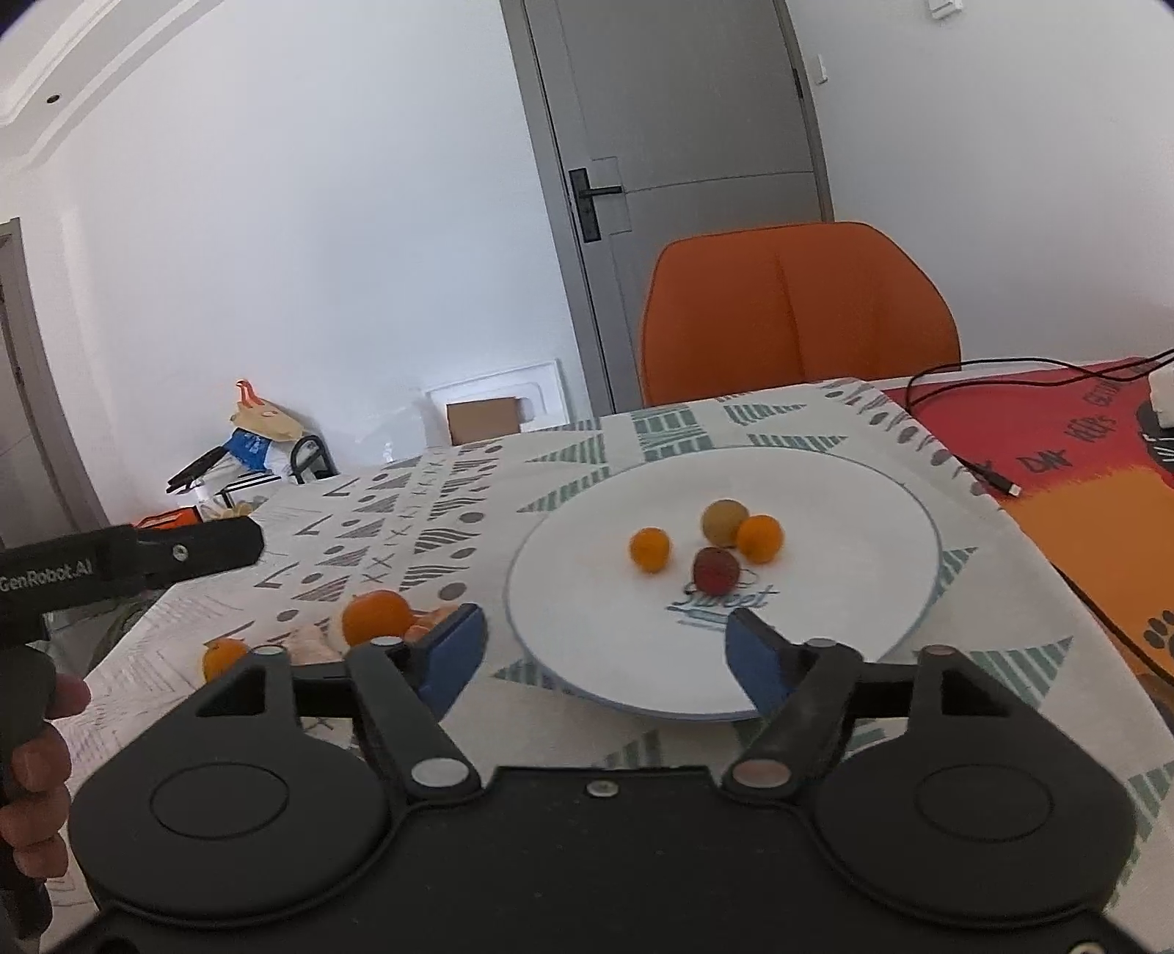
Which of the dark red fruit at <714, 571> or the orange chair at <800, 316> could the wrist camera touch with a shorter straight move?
The dark red fruit.
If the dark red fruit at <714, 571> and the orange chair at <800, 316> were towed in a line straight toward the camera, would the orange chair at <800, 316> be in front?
No.
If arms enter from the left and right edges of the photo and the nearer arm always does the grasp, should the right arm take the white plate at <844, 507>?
Yes.
